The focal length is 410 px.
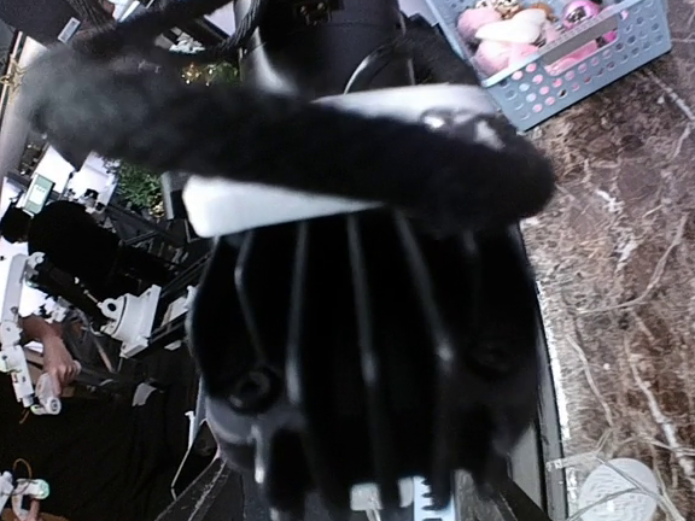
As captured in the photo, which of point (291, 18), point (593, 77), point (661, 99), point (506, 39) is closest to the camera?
point (291, 18)

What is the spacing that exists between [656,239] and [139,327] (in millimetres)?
907

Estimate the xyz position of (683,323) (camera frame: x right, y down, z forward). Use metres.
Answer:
(0.227, 0.041, 0.213)

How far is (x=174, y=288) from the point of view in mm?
827

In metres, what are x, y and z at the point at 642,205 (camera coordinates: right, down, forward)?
(0.231, -0.044, 0.266)

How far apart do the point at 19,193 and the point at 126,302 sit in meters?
2.792

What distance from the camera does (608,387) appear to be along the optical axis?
9.31 inches

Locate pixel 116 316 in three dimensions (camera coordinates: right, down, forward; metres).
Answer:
(-0.507, 0.120, 0.805)

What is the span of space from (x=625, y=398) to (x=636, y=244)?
0.116 meters

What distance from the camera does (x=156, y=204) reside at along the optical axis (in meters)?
0.686

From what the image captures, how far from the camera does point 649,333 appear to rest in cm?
23.0

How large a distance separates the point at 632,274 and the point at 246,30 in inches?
11.47

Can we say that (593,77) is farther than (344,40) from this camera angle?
Yes

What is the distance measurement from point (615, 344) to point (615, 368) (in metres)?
0.017

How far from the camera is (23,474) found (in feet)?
1.833

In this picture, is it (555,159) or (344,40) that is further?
(555,159)

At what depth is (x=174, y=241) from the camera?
3.404 meters

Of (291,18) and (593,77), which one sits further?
(593,77)

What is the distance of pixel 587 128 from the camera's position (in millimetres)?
328

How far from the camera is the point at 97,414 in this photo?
2.505ft

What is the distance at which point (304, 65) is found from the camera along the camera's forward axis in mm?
105

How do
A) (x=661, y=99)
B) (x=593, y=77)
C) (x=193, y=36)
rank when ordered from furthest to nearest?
(x=193, y=36)
(x=593, y=77)
(x=661, y=99)

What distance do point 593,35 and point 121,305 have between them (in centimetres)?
94.6
